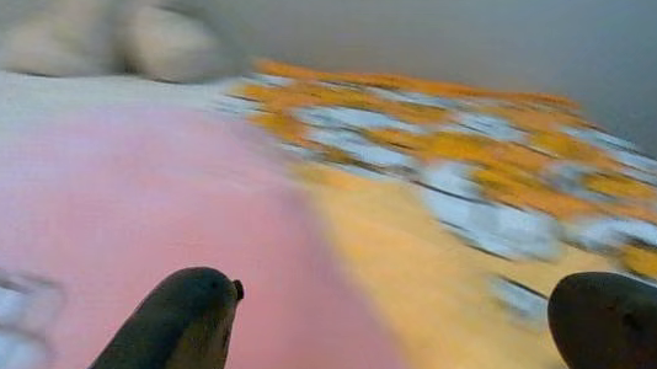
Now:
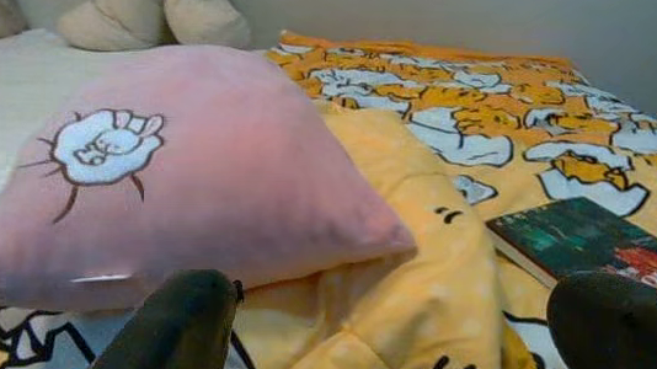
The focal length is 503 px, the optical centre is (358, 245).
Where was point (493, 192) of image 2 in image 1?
hidden
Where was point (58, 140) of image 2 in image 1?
out of view
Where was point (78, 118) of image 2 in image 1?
out of view
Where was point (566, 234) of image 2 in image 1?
out of view
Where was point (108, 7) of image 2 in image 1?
[57, 27]
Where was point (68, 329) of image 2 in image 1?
out of view
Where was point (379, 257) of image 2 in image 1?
out of view
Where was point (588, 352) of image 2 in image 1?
on the gripper
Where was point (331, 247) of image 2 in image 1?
out of view
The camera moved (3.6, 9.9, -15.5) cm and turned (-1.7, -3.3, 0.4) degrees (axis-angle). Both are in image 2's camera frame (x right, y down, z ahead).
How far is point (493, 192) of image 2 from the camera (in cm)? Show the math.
In image 1: hidden, so can't triangulate
Depth by eye ≈ 56.2 cm
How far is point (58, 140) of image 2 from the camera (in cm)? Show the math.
In image 1: out of view, so can't triangulate
Depth by eye ≈ 32.1 cm
